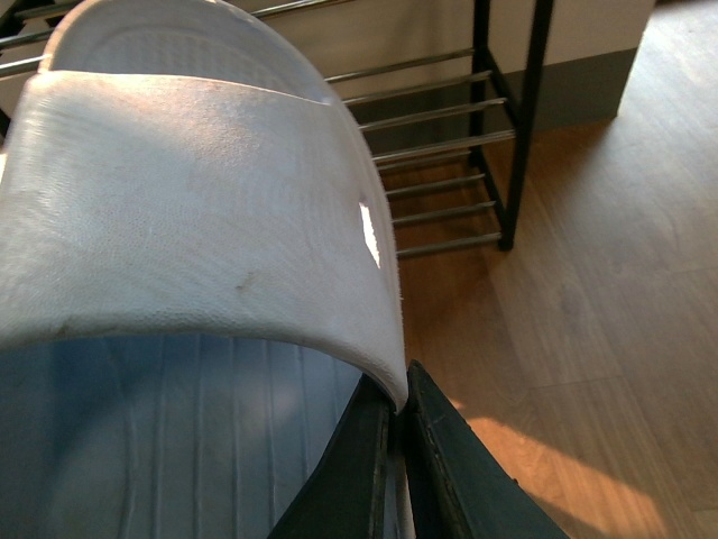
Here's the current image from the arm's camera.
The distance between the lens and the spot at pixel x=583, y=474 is 19.0 in.
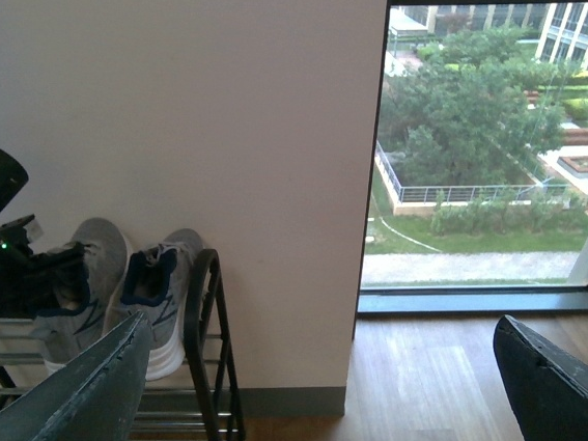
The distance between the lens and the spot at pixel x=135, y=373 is 3.5 in.
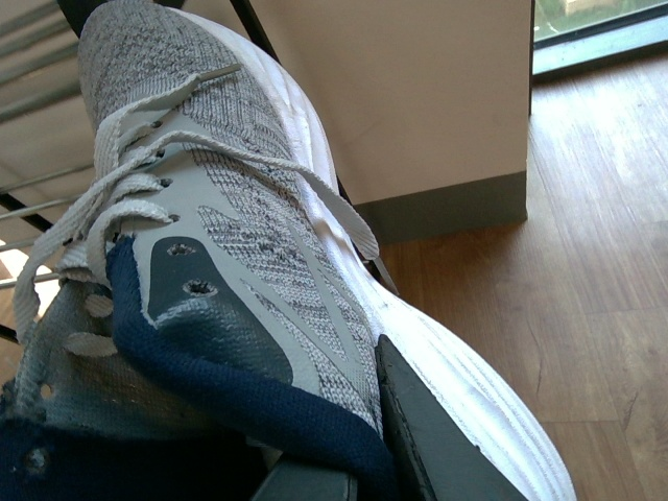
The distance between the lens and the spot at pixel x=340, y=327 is 3.1 in.
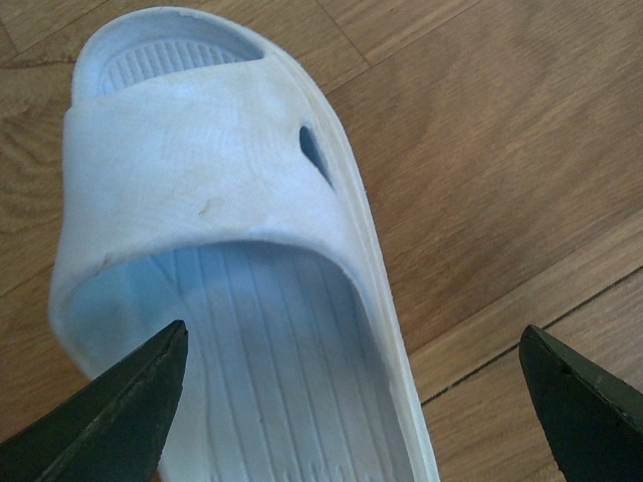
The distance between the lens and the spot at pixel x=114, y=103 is 4.3 in.
